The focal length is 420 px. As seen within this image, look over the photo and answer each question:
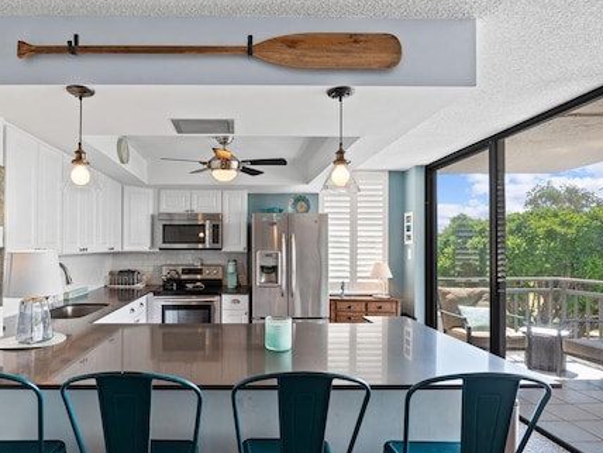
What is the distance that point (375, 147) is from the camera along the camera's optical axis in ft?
10.3

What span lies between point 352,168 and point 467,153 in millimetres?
1066

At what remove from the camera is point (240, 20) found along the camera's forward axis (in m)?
1.89

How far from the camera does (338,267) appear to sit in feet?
17.4

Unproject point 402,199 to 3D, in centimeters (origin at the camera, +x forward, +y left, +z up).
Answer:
(545, -121, 32)

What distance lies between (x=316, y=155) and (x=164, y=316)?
231 centimetres

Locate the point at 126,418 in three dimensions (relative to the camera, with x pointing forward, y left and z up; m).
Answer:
(1.17, 0.52, -0.57)

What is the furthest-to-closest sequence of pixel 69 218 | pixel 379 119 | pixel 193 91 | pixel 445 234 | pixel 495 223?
pixel 445 234 → pixel 495 223 → pixel 69 218 → pixel 379 119 → pixel 193 91

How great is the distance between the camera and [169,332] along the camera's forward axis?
2279mm

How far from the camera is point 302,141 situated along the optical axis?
13.2 ft

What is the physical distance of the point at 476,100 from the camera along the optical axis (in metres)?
2.95

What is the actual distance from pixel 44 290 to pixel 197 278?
317 centimetres

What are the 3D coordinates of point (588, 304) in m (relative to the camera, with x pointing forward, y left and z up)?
(3.06, -1.86, -0.52)

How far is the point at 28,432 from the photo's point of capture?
1.68 m

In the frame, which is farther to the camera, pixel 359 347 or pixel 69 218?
pixel 69 218

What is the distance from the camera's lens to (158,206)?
15.8 feet

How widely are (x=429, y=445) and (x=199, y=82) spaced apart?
1777mm

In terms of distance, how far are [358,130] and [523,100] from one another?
1191 millimetres

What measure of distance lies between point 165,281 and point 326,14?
3.76m

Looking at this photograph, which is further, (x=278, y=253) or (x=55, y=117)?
(x=278, y=253)

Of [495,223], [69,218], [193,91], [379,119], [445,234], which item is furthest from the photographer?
[445,234]

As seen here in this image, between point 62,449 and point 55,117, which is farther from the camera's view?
point 55,117

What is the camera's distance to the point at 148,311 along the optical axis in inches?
166
